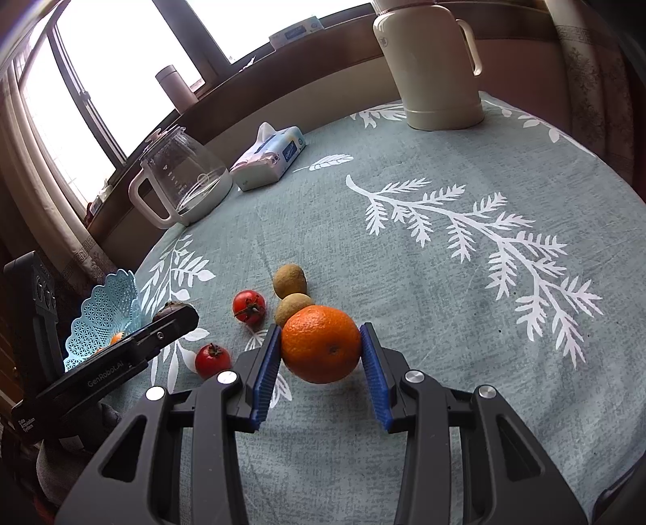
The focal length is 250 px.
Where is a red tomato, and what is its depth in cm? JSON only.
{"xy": [250, 309], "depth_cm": 18.3}
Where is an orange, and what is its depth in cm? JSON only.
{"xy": [321, 339], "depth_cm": 10.4}
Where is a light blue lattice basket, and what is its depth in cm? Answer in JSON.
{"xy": [111, 310], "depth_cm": 31.2}
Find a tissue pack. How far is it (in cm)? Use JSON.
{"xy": [267, 159], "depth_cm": 35.1}
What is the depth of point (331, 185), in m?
0.274
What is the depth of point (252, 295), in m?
0.190
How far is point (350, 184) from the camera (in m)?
0.260
